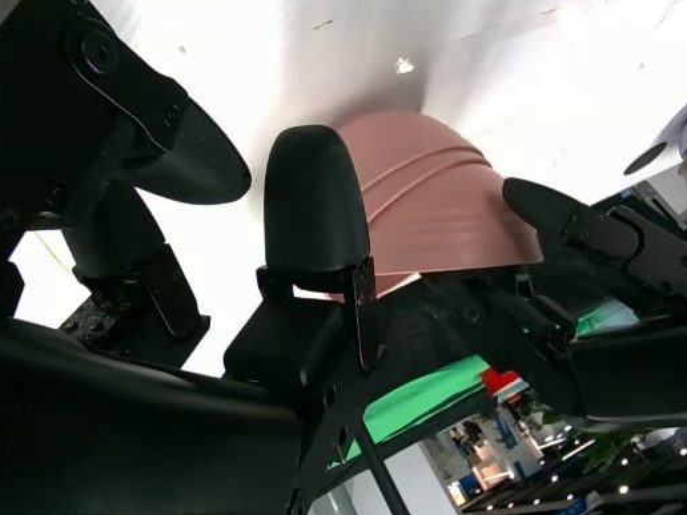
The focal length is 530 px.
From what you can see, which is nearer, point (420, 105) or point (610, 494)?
point (420, 105)

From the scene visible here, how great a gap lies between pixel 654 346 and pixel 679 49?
376 mm

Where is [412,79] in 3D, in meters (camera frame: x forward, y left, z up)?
(0.322, -0.041, 0.107)

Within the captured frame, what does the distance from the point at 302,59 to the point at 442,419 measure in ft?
3.26

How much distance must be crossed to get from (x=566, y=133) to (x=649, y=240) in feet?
0.94

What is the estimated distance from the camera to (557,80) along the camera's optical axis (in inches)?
16.29

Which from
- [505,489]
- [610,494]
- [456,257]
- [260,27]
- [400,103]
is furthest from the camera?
[505,489]

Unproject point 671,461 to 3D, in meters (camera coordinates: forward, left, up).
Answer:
(4.465, -2.764, -1.721)

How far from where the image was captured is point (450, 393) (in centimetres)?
94.1

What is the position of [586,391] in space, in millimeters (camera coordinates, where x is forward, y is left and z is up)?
(238, -109, -60)

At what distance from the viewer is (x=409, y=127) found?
307 mm

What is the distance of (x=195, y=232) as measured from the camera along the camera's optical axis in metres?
0.34

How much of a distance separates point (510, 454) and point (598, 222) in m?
5.35

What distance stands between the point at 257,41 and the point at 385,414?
77.1cm

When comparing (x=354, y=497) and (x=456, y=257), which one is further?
(x=354, y=497)

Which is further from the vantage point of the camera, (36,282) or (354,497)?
(354,497)

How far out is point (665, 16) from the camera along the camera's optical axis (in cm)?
41.6

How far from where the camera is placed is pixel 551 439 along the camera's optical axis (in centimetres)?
488.8

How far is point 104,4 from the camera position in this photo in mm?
191

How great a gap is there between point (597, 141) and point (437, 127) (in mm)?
339

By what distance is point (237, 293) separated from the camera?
448mm

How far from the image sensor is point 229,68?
0.801ft

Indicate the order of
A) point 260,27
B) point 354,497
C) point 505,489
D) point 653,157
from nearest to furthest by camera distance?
point 260,27 → point 653,157 → point 354,497 → point 505,489
